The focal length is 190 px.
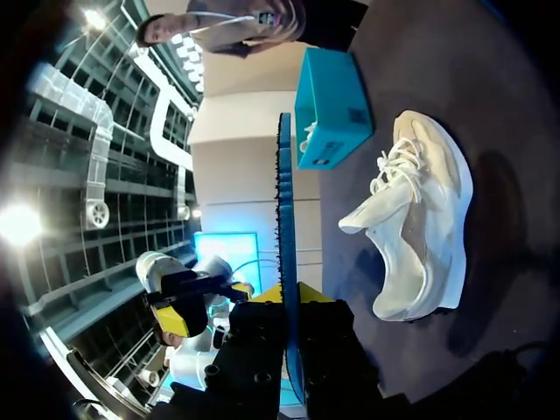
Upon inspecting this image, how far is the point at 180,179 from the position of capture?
635.7cm

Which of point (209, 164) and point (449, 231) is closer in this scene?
point (449, 231)

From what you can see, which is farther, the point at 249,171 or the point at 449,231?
the point at 249,171

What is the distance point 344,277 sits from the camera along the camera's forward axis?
0.62 metres

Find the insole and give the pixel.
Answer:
[283, 202]

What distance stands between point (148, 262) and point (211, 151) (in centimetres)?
163.4

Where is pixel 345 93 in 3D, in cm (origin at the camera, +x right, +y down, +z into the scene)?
(13.1, -30.1, 36.9)

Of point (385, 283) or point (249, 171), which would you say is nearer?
point (385, 283)

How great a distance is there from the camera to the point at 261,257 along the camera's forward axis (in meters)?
1.91

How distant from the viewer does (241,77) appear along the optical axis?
166.1cm

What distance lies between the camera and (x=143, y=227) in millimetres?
4890

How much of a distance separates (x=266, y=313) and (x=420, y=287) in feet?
0.70

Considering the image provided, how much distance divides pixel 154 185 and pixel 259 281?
19.747 feet

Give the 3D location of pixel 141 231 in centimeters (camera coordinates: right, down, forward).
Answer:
(-518.6, 55.5, 476.5)

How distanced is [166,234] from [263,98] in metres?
6.78

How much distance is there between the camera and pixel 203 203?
1903 millimetres

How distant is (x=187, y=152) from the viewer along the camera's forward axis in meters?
6.19

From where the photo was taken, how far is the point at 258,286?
5.815ft
